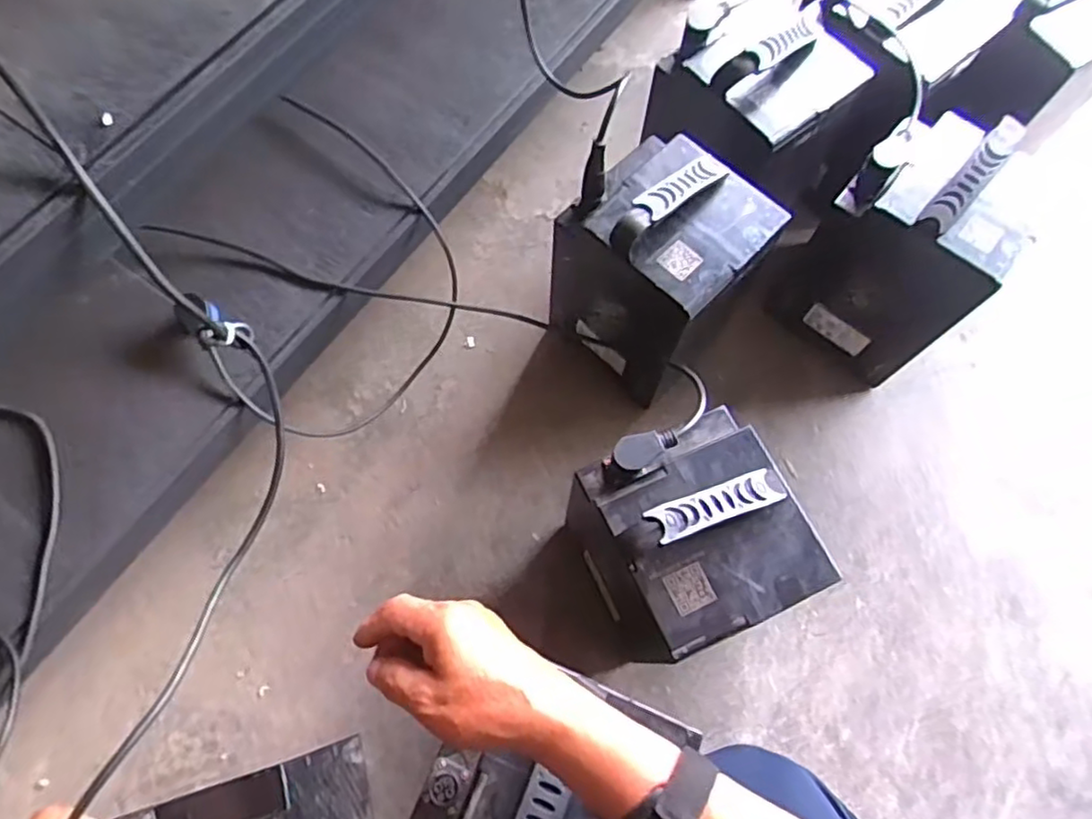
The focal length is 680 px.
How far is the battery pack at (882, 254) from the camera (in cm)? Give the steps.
Endpoints: (806, 336), (1023, 129)
Actual size ≈ 34.7 cm
Size in the image = sqrt((1023 - 806)^2 + (336 - 129)^2) = 300 px
Distance from the camera = focal length * actual size / size in the image = 680 * 34.7 / 300 = 78.7 cm
